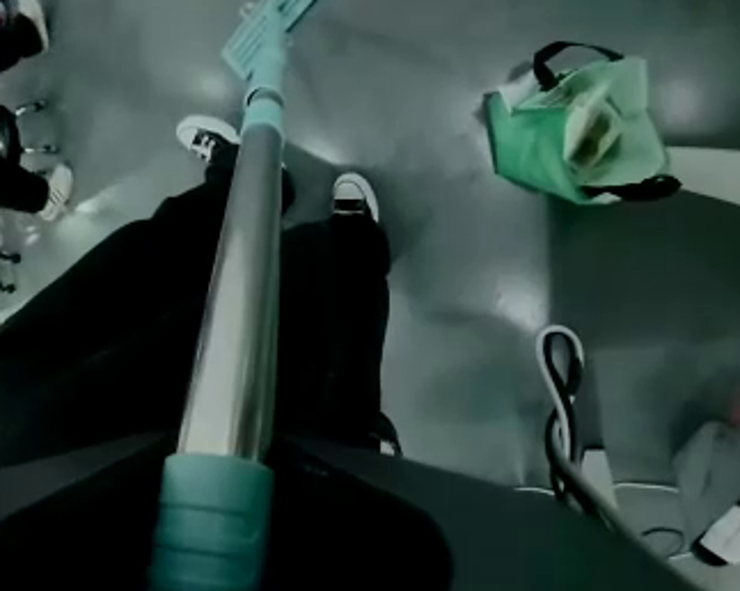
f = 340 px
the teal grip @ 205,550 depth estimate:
0.070 m
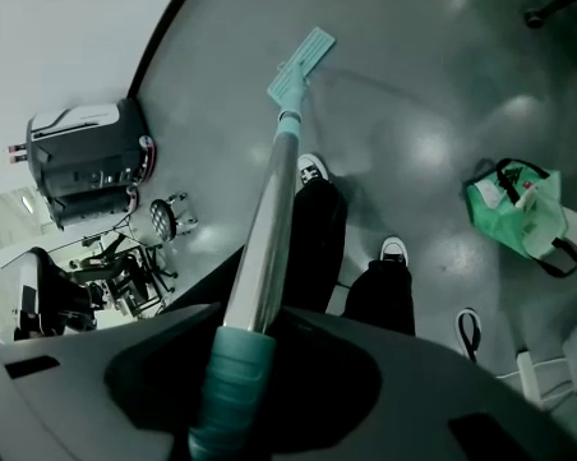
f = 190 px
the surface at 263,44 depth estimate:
0.663 m
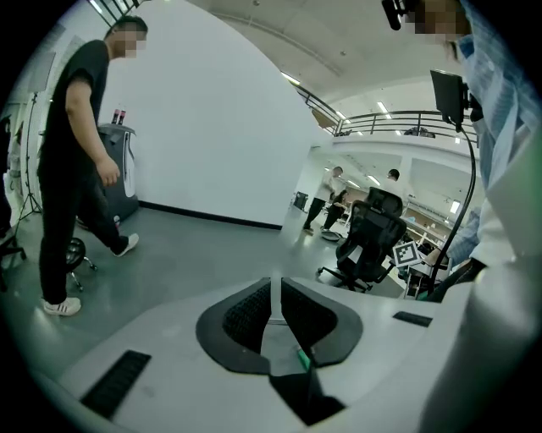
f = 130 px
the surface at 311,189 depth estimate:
5.455 m
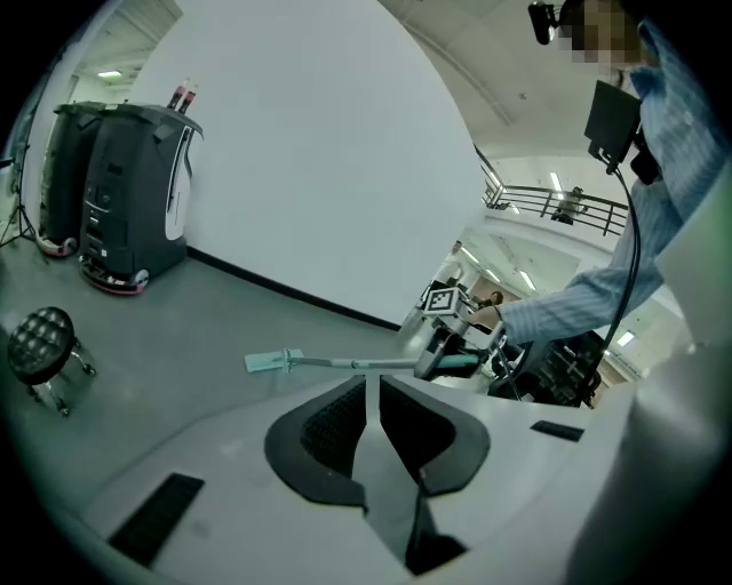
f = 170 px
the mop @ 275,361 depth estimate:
0.897 m
